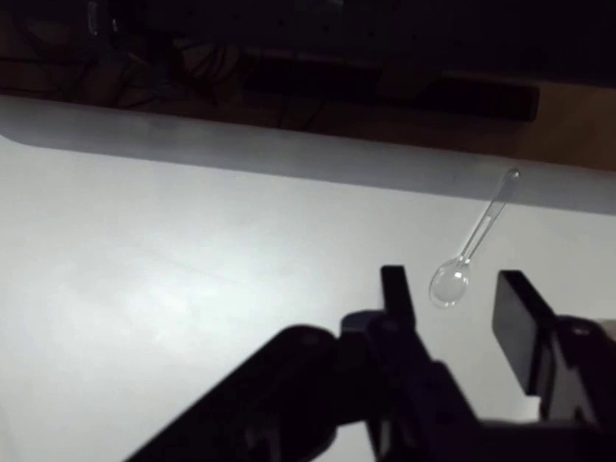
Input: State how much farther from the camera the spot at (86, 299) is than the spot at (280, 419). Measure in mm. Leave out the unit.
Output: 337
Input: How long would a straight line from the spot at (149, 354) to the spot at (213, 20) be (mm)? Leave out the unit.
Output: 258
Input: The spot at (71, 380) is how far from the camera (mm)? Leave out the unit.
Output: 447
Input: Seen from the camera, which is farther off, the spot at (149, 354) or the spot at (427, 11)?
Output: spot at (149, 354)
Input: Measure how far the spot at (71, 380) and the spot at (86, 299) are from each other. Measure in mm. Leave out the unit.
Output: 69
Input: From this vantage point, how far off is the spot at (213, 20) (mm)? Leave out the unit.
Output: 385
